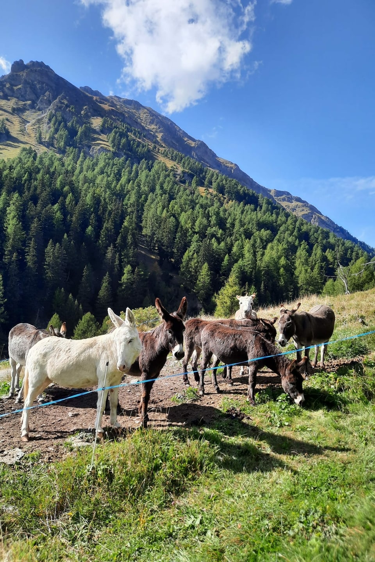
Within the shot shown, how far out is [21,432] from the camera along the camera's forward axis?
210 inches

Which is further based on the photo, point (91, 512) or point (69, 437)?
point (69, 437)

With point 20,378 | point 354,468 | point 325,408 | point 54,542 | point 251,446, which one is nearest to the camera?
point 54,542

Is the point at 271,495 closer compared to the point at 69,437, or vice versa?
the point at 271,495

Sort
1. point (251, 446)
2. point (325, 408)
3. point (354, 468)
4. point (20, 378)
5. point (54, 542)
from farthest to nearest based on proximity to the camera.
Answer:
1. point (20, 378)
2. point (325, 408)
3. point (251, 446)
4. point (354, 468)
5. point (54, 542)

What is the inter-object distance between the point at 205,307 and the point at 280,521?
75288mm

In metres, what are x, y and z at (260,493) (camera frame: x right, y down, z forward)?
(0.98, 2.84, 3.76)

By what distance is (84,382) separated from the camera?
519 cm

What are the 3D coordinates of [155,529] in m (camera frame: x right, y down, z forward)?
(-0.38, 2.93, 3.32)

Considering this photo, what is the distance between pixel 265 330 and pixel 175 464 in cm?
459

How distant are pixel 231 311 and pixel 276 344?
47296 millimetres

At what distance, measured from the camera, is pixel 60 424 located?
5.97 m

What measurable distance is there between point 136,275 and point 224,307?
92.9 feet

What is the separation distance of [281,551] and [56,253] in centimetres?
7351

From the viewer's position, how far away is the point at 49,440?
17.0 ft

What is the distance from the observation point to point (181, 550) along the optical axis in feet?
9.90

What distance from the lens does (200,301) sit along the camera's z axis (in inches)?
3132

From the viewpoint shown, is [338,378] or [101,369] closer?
[101,369]

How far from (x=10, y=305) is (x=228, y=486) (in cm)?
6751

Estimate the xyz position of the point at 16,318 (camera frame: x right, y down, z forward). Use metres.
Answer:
(-36.00, 7.83, 59.53)

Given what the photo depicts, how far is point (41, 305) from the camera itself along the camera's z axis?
64688mm

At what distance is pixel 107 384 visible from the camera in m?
5.09

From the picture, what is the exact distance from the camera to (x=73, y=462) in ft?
13.6
